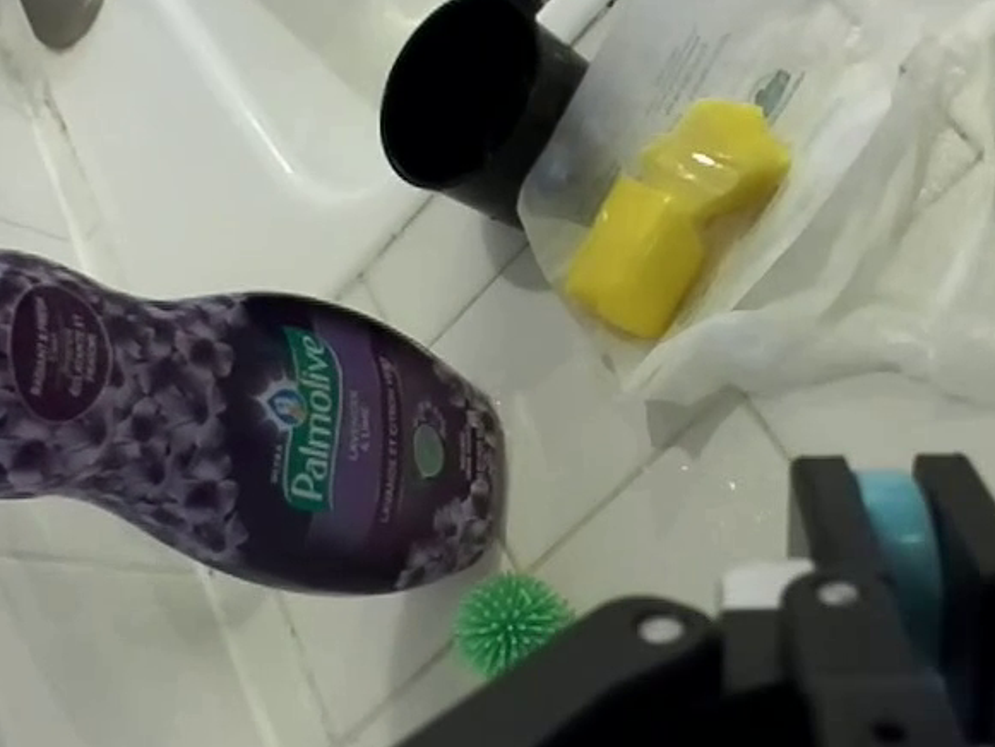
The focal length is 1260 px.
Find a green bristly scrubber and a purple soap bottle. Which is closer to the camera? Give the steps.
Green bristly scrubber: at (509, 621), depth ≈ 43.4 cm
Purple soap bottle: at (235, 415), depth ≈ 38.3 cm
Depths: 38.3 < 43.4
Closer to the camera: purple soap bottle
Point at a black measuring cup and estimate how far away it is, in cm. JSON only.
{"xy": [487, 76], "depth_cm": 47.8}
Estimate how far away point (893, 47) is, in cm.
42.8
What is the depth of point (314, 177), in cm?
59.7
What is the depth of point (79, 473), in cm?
34.4
